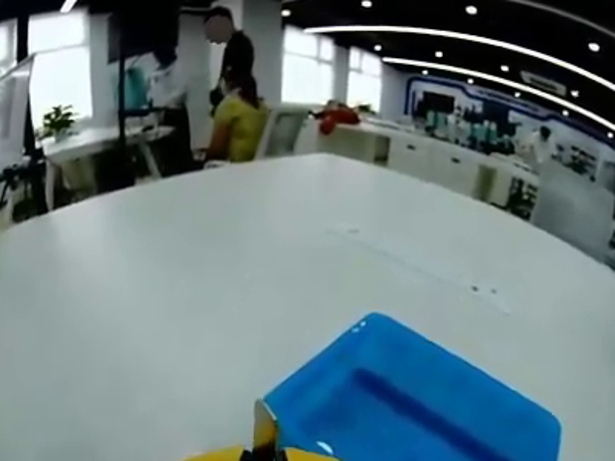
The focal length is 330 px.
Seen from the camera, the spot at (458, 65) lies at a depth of 190 inches.
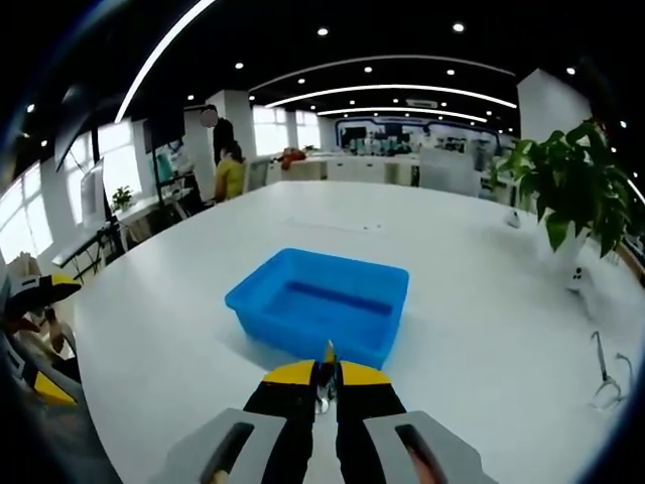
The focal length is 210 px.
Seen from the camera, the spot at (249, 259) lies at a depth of 15 inches.
